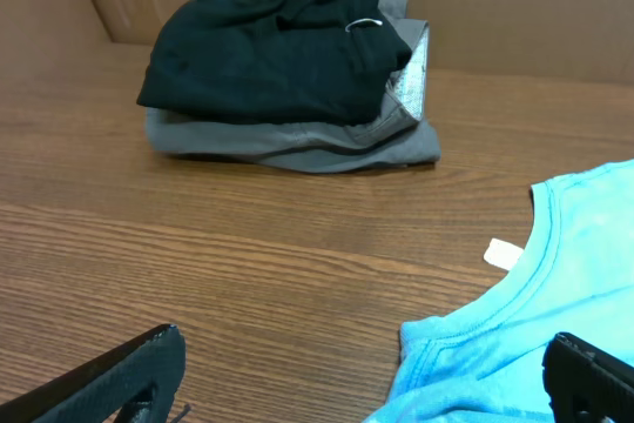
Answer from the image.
Question: Tell me: right or left, which direction moves the gripper toward the fabric at column 257, row 60?
Answer: left

Question: Right or left — which way should the gripper go to back away from the small white tag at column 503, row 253?
Answer: left

Question: In the image, should the fabric at column 257, row 60 move up or down to reach the small white tag?
Answer: down

